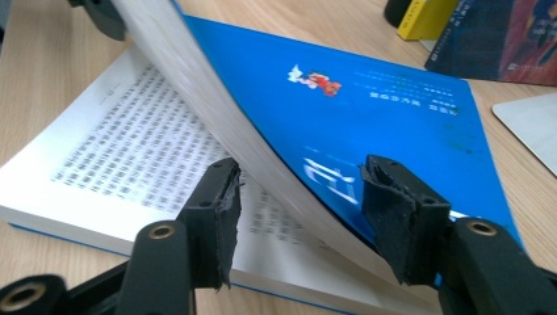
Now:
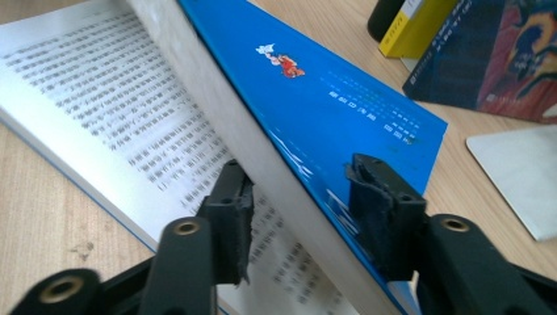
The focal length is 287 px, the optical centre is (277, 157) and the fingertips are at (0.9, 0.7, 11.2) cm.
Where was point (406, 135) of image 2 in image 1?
[449, 108]
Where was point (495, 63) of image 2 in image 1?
[514, 32]
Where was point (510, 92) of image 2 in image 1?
[531, 59]
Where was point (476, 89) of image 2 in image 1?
[497, 60]
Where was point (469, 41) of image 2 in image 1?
[487, 13]
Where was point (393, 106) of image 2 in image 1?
[423, 84]
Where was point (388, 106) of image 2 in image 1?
[419, 86]
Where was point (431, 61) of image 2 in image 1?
[451, 36]
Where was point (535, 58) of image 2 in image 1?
[553, 23]
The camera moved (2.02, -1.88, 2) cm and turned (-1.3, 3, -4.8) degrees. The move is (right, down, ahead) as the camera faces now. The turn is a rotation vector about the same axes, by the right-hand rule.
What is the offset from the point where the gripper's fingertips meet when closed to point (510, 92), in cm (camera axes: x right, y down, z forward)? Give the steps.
Same point in image 1: (531, 59)
Lens distortion: small
Corrected for the turn = (531, 59) rotated by (1.3, -3, 4.8) degrees = (514, 76)
Shift in y = 76 − 92 = -16 px
Pixels from centre = 76 − 157 = -81 px
Depth = (focal length × move down − pixels from centre × move ahead) ÷ shift = (287 × (-1.88) − (-81) × 2) ÷ (-16) = (-539.56 − (-162)) ÷ (-16) = -377.56 ÷ (-16) = 23.6 cm
Right of the camera ≈ 19.4 cm
Down from the camera ≈ -5.4 cm
From the fingertips = (right, down, depth) − fingertips = (19.4, -5.4, 23.6) − (0.9, 0.7, 11.2) = (18.5, -6.1, 12.4) cm
Is that point where the fingertips would close? no
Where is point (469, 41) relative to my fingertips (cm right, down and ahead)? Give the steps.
Same point in image 1: (487, 13)
Lens distortion: small
Corrected for the turn = (487, 13) rotated by (1.3, -3, 4.8) degrees = (478, 27)
Shift in y = 27 − 41 = -14 px
Pixels from centre = 27 − 157 = -130 px
Depth = (focal length × move down − pixels from centre × move ahead) ÷ shift = (287 × (-1.88) − (-130) × 2) ÷ (-14) = (-539.56 − (-260)) ÷ (-14) = -279.56 ÷ (-14) = 20.0 cm
Right of the camera ≈ 13.5 cm
Down from the camera ≈ -8.2 cm
From the fingertips = (right, down, depth) − fingertips = (13.5, -8.2, 20.0) − (0.9, 0.7, 11.2) = (12.6, -8.9, 8.8) cm
Is that point where the fingertips would close? no
